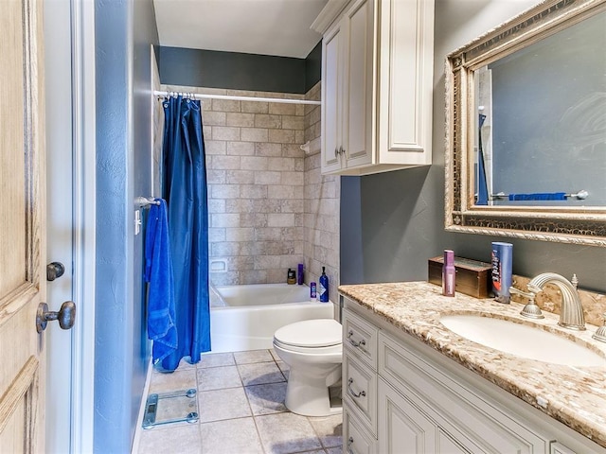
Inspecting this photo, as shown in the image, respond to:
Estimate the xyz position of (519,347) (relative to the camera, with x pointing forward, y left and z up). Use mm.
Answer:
(1123, -618, -345)

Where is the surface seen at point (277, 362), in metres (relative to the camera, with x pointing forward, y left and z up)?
(2.90, 0.18, -1.00)

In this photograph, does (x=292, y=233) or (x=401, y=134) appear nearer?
(x=401, y=134)

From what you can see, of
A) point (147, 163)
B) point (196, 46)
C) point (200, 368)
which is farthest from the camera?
point (196, 46)

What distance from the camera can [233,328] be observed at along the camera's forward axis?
3.14 m

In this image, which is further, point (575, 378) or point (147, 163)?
point (147, 163)

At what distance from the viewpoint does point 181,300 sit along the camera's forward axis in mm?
2943

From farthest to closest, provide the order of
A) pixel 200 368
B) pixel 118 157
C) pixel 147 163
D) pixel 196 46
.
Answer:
pixel 196 46 → pixel 200 368 → pixel 147 163 → pixel 118 157

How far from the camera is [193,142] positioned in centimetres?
300

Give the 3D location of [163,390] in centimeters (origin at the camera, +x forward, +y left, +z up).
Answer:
(249, 89, -104)

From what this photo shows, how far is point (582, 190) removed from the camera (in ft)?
3.75

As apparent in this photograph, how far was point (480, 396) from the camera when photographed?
0.85m

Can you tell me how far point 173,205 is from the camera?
115 inches

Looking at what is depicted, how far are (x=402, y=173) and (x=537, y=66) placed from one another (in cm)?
78

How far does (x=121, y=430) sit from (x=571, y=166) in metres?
1.86

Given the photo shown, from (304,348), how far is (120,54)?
1.59 meters

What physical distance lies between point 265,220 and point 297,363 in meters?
1.88

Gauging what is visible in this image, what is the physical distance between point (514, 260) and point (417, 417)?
2.16 ft

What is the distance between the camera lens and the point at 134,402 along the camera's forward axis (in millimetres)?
1861

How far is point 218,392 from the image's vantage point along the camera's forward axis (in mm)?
2459

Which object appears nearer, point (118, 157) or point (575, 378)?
point (575, 378)

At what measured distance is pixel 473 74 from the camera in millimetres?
1549

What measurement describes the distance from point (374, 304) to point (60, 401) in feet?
3.75
